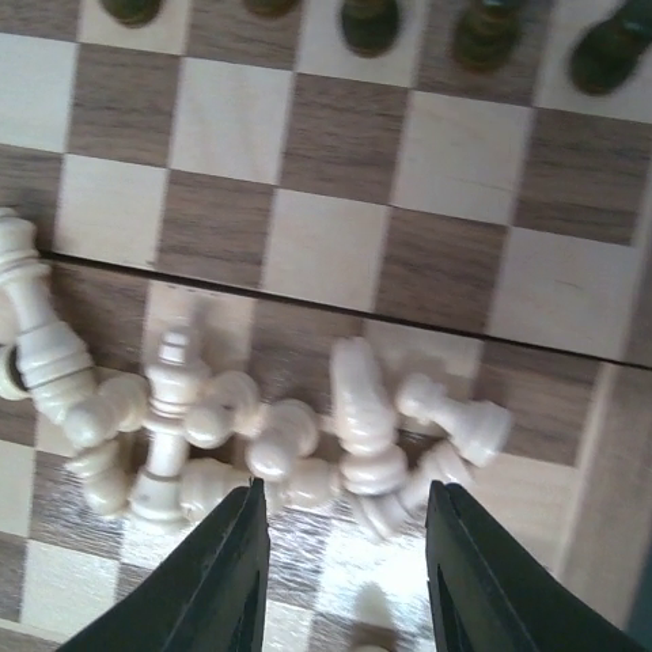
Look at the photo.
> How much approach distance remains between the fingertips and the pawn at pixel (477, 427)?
About 34 millimeters
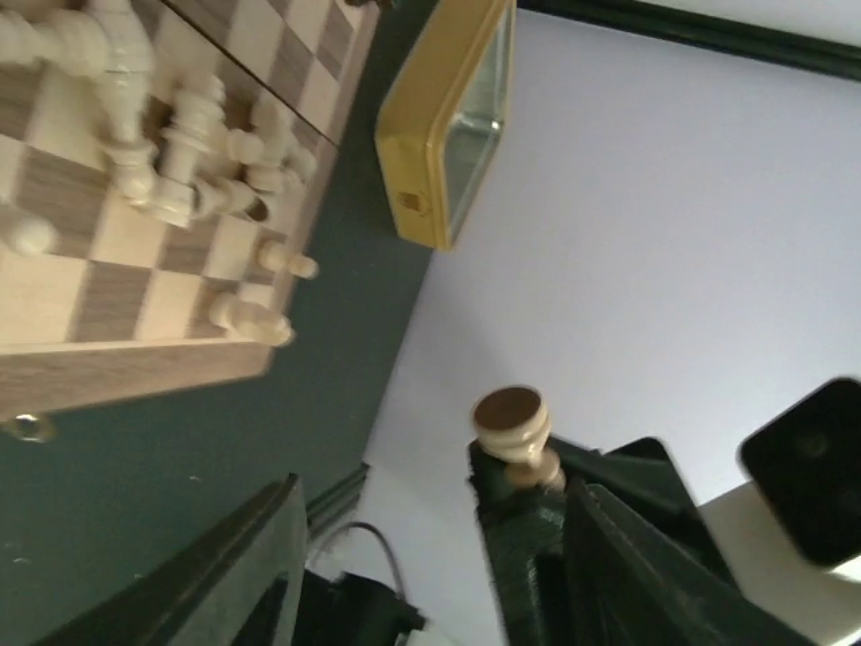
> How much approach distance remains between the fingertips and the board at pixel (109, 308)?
About 102 millimeters
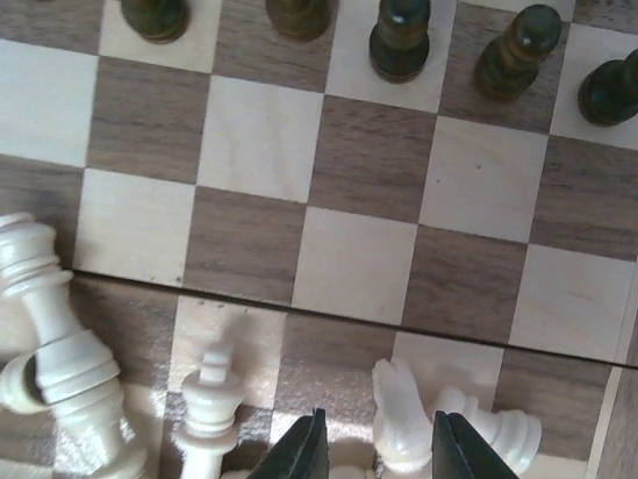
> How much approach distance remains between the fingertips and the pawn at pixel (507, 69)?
About 48 millimeters
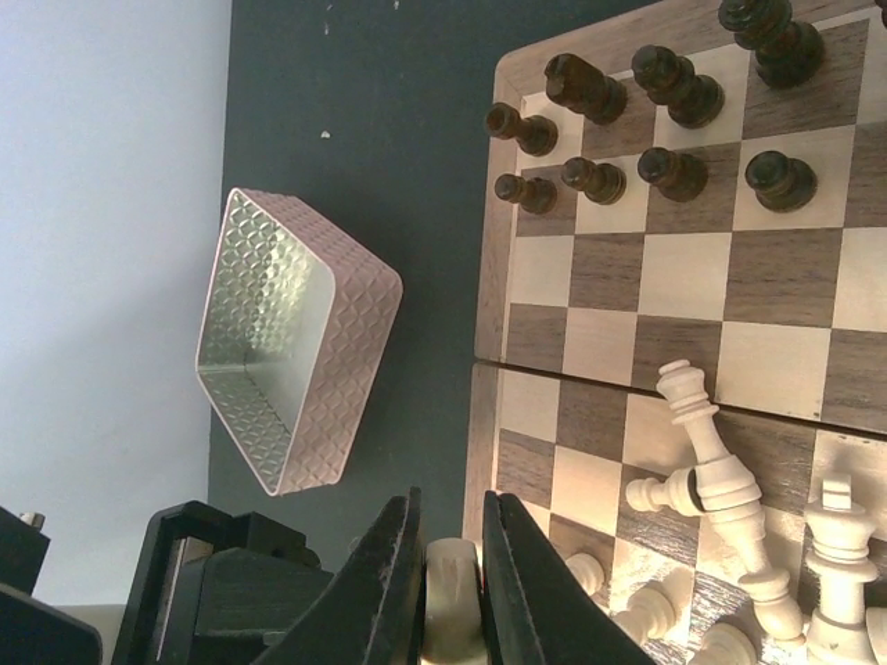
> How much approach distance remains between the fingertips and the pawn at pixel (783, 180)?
About 82 millimeters
